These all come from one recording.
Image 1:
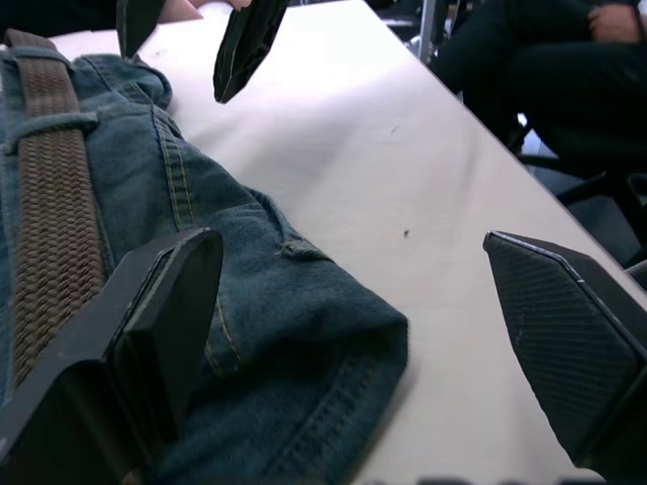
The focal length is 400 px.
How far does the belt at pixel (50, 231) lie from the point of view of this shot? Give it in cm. 17.9cm
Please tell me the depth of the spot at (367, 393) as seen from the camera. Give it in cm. 13.2cm
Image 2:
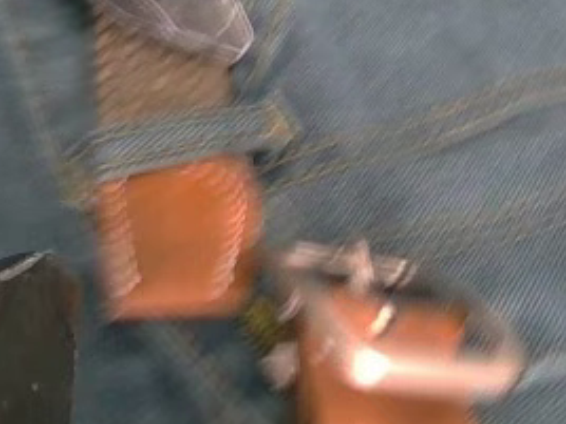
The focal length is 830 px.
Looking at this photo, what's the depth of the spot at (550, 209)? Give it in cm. 20.3cm
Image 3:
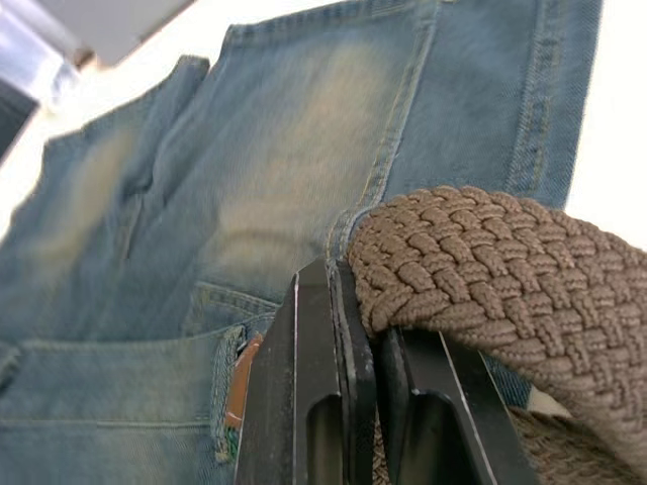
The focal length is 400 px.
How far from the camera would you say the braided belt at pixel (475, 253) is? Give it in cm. 6.3cm
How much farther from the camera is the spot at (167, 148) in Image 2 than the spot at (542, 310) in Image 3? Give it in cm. 11.7cm
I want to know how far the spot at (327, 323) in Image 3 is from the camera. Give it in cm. 6.6cm
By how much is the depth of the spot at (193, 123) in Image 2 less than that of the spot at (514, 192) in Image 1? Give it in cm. 5.3cm
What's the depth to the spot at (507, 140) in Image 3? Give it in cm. 17.1cm
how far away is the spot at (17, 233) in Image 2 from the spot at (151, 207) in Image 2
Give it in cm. 3.0cm
